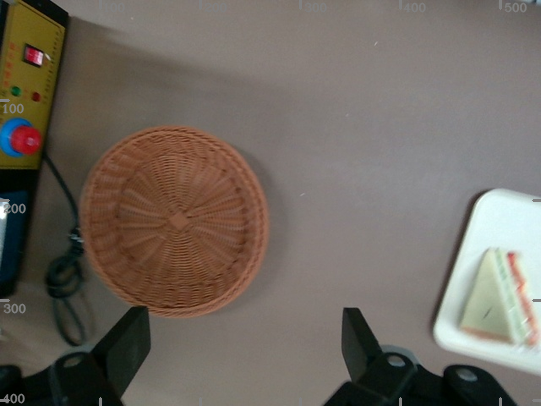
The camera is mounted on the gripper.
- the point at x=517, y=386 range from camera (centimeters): 54
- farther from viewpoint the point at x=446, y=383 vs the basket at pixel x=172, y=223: basket at pixel x=172, y=223
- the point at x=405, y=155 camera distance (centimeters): 51
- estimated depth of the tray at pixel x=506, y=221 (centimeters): 51
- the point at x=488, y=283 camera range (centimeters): 50
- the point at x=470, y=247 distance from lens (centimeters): 52
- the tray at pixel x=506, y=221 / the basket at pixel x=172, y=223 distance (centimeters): 53
